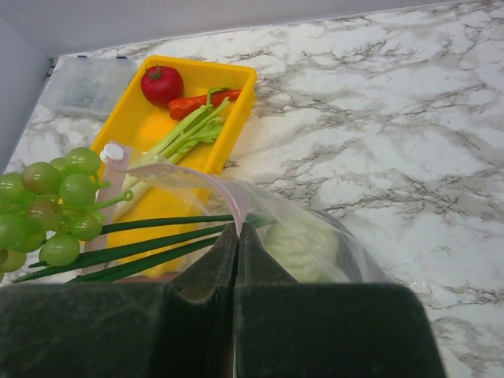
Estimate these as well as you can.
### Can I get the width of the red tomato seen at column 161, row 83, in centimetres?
about 7.7 centimetres

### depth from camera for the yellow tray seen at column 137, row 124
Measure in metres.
about 0.611 metres

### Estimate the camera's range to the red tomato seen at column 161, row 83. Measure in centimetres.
about 56.6 centimetres

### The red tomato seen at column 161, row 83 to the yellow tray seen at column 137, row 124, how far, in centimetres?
about 10.1 centimetres

